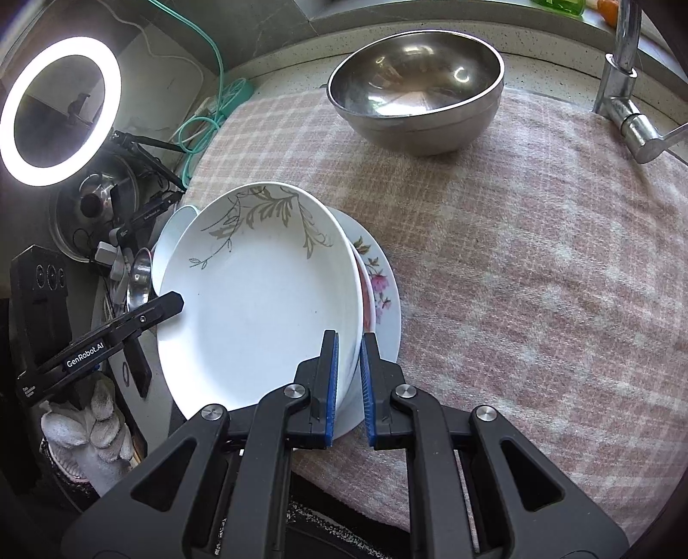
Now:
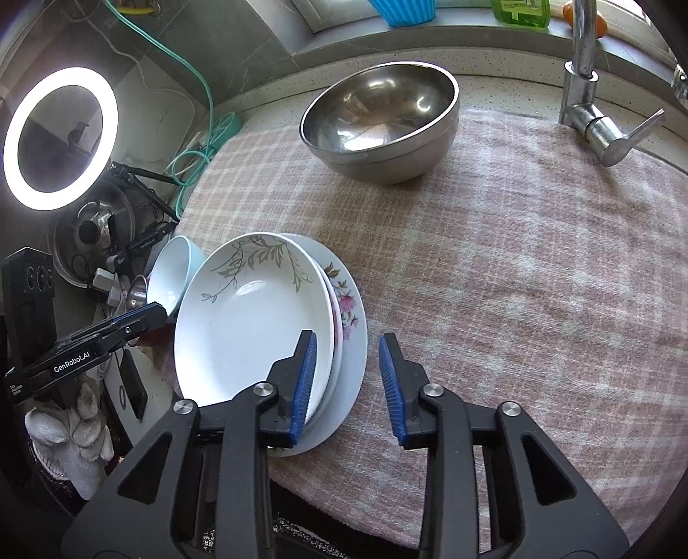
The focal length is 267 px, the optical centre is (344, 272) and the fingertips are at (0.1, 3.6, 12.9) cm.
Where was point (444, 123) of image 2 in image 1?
[488, 97]
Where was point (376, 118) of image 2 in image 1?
[410, 86]
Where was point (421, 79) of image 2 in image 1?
[460, 50]
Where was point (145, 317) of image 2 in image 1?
[160, 304]
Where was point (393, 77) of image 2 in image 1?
[431, 44]
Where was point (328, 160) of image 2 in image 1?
[359, 124]
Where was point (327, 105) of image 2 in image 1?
[356, 67]
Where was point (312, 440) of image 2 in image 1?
[337, 433]
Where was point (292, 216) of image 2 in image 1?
[313, 184]
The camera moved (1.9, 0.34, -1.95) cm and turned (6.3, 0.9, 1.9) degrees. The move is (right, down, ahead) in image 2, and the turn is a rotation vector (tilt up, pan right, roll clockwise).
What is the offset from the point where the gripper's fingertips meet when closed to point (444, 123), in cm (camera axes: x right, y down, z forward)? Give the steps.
Match in image 1: (488, 97)
Lens distortion: too large to triangulate
Depth by eye ≈ 15.8 cm
Right of the camera ≈ 7.1 cm
Down from the camera ≈ -10.6 cm
From the fingertips = (right, down, depth) - fingertips = (7.1, -10.6, 15.8) - (0.1, 3.6, 12.9) = (7.0, -14.2, 2.9) cm
If I closed now, would that point be between the fingertips? no
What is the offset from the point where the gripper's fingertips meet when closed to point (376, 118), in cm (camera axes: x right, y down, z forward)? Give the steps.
Match in image 1: (410, 86)
Lens distortion: too large to triangulate
Depth by eye ≈ 23.0 cm
Right of the camera ≈ 3.2 cm
Down from the camera ≈ -15.1 cm
From the fingertips = (right, down, depth) - fingertips = (3.2, -15.1, 23.0) - (0.1, 3.6, 12.9) = (3.1, -18.7, 10.1) cm
If I closed now, would that point be between the fingertips? no
